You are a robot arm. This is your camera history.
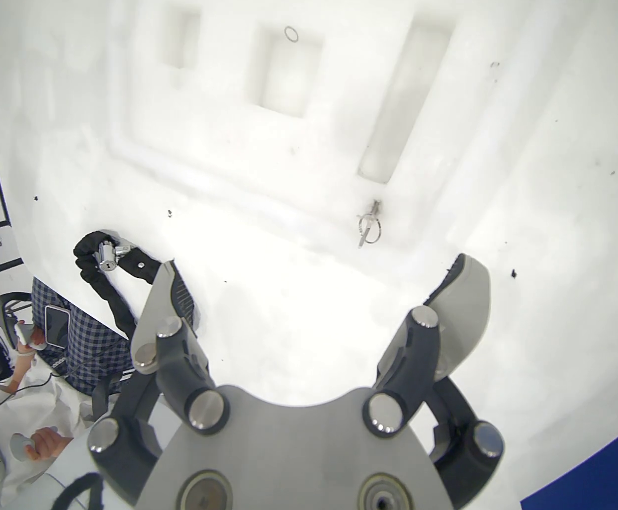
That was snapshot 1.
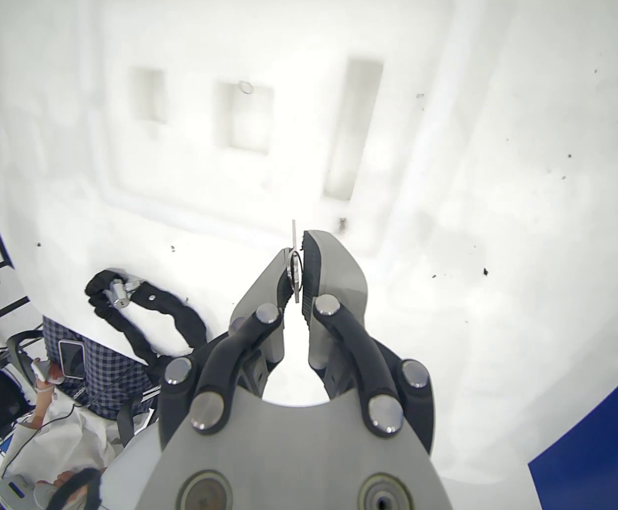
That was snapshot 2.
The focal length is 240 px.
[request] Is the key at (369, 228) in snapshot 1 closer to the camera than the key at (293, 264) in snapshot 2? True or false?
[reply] False.
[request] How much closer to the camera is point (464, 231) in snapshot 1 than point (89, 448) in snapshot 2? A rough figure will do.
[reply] 49 centimetres.
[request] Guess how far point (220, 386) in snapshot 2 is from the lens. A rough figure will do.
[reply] 6 centimetres.
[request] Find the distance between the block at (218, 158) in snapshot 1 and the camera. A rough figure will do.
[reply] 19 centimetres.
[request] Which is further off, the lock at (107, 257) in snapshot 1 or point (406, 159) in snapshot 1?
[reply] The lock at (107, 257) in snapshot 1.
